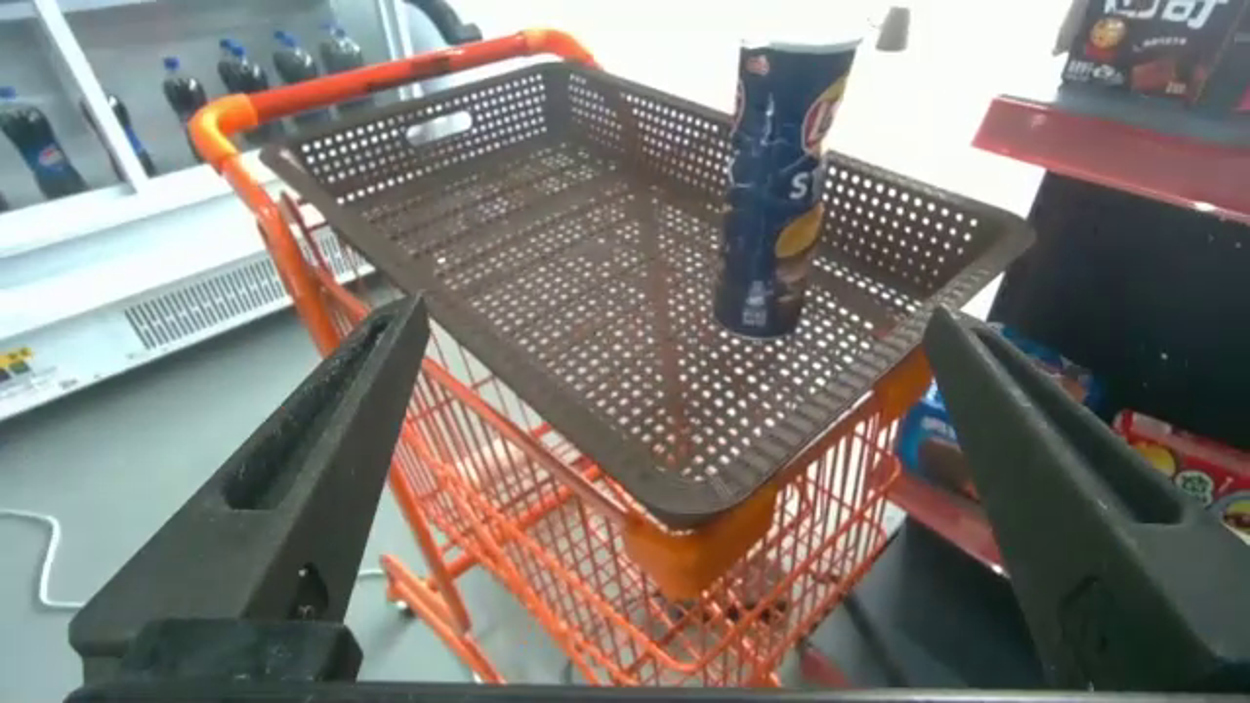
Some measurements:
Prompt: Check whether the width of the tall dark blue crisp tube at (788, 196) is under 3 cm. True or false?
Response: false

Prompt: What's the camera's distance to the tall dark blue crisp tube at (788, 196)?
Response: roughly 380 mm

